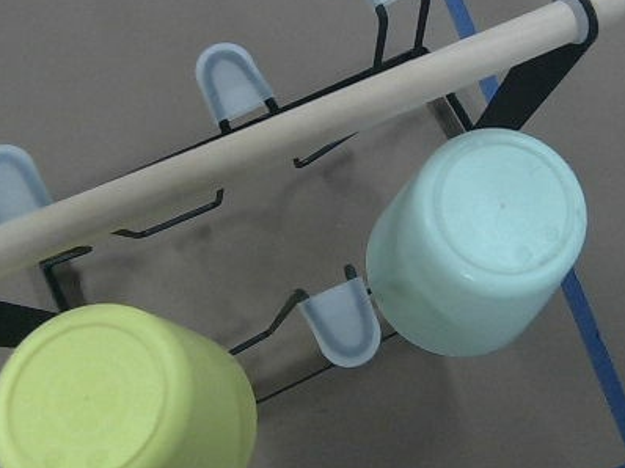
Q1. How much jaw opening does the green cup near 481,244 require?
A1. about 5.9 cm

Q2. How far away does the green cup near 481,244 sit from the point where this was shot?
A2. about 23.0 cm

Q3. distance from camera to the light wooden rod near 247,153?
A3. about 20.9 cm

